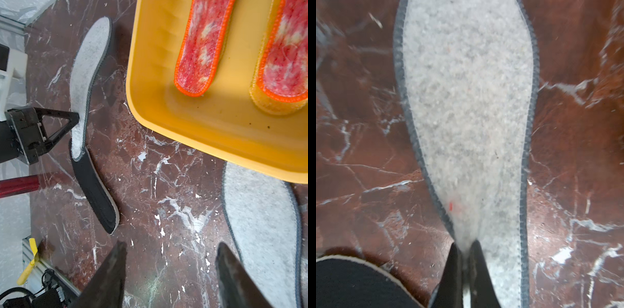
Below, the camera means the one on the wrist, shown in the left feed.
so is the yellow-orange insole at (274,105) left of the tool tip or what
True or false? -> false
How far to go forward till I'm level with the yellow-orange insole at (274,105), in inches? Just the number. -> 5.4
